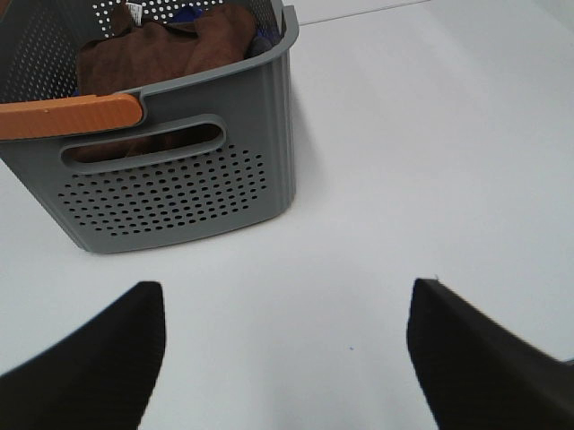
which way in the cam pic up or down so the jaws face the orange handle
Answer:
Up
How far do the fingertips need to slide left or right to match up with the brown towel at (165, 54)?
Answer:
11.9 centimetres to the left
Is the orange handle located at the right of the gripper, in this picture?
Answer:
No
